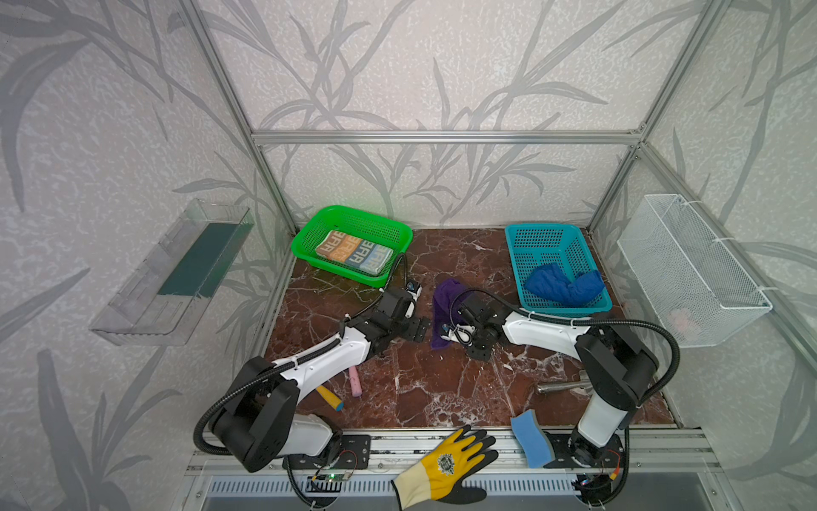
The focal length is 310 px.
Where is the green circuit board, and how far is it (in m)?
(316, 483), 0.735 m
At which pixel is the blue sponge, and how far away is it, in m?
(535, 444), 0.719 m
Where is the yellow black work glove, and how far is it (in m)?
(441, 476), 0.700 m
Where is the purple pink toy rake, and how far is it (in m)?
(357, 390), 0.832 m
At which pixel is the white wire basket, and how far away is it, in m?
(702, 284), 0.634 m
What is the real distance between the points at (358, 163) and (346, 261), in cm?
33.6
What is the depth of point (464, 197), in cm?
118.8
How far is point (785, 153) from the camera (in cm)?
60.0
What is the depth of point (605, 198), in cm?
115.3
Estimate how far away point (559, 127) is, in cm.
97.1
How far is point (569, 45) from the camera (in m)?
0.804
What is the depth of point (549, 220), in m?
1.270
